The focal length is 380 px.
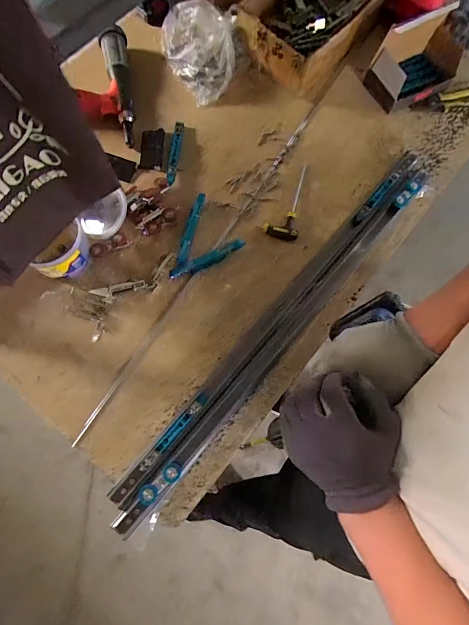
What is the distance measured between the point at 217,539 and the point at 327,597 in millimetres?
438

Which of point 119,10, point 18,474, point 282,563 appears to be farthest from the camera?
point 18,474

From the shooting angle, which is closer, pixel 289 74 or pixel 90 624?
pixel 289 74

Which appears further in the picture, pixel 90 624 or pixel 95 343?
pixel 90 624

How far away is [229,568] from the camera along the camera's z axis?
136.0 centimetres

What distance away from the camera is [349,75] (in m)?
0.911

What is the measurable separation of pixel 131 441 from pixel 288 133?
777 millimetres

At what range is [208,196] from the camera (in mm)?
823

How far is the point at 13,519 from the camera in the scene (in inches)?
57.64

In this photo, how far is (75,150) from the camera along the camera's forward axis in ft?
1.750

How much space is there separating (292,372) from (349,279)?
22.8 cm

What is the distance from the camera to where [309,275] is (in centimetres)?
77.0

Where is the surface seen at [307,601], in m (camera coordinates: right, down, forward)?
(0.259, 1.031, 1.340)

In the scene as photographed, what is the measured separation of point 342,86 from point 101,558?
160.7 centimetres

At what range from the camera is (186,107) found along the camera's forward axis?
0.870 metres

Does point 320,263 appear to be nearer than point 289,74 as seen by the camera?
Yes

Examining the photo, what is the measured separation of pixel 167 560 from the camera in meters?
1.329

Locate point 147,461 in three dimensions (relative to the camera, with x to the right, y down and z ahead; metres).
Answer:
(-0.148, 0.251, 0.634)

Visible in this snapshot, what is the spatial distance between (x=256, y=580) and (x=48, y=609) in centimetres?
75.9

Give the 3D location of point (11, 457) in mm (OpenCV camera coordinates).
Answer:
(-906, 591, 1527)

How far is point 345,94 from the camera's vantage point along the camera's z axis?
0.892 meters

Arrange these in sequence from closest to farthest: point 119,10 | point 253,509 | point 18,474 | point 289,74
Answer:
1. point 119,10
2. point 289,74
3. point 253,509
4. point 18,474

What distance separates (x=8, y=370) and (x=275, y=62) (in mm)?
871
